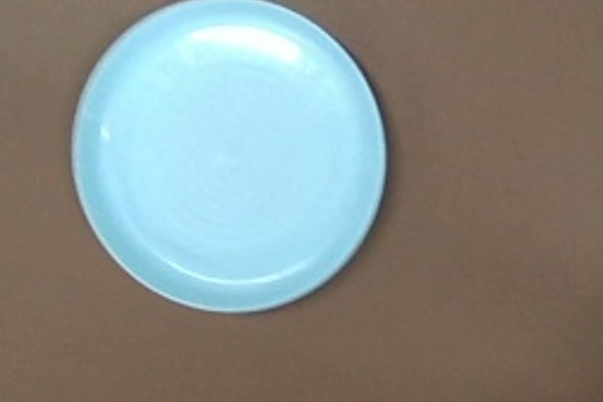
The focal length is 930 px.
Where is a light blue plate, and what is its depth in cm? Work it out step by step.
Location: (228, 142)
Edges: (116, 41), (341, 266)
Span in pixels = sqrt((341 - 116)^2 + (266 - 41)^2) = 318 px
Actual span: about 18.8 cm
Distance from the camera = focal length * actual span / span in pixels = 930 * 18.8 / 318 = 55.0 cm
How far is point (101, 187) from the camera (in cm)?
56.0
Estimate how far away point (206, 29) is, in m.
0.547
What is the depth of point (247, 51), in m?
0.548
